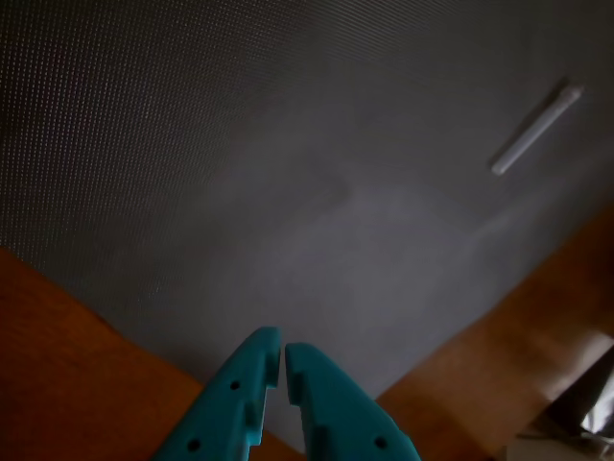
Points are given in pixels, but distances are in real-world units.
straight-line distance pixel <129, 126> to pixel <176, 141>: 0.02 meters
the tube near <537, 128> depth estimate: 0.25 meters
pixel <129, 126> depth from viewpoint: 0.15 meters
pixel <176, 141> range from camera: 0.16 meters
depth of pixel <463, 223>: 0.27 meters
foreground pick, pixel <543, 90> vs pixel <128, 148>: pixel <128, 148>
